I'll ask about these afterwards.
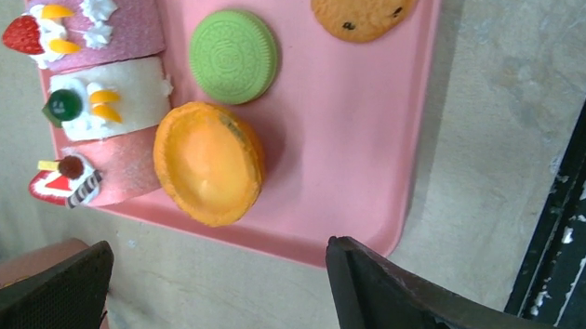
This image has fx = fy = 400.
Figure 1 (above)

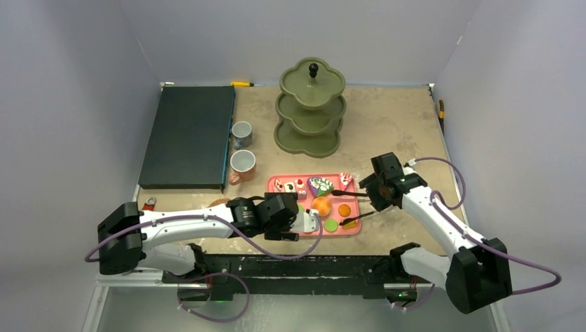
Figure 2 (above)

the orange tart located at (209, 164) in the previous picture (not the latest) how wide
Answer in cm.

6.1

